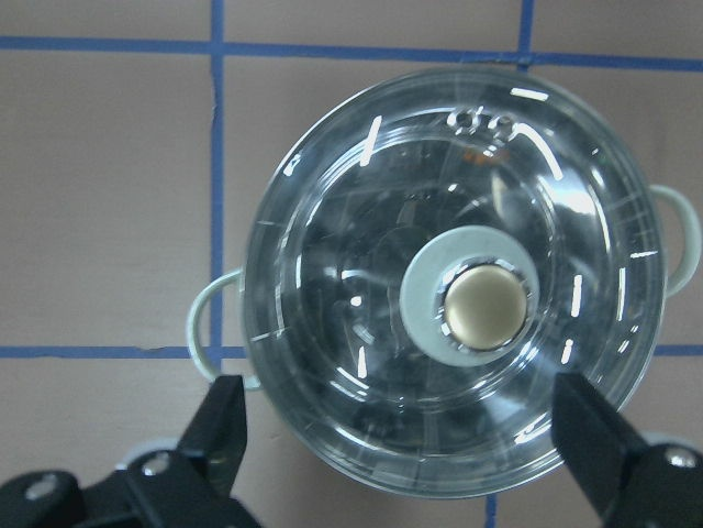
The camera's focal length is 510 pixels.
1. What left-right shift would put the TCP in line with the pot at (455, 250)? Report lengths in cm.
Right 3.1 centimetres.
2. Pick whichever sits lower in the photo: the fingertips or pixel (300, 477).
Pixel (300, 477).
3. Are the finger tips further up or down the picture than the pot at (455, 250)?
Down.
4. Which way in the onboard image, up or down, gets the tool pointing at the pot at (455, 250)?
Up.
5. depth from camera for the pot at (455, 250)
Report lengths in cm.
Roughly 24.0 centimetres.
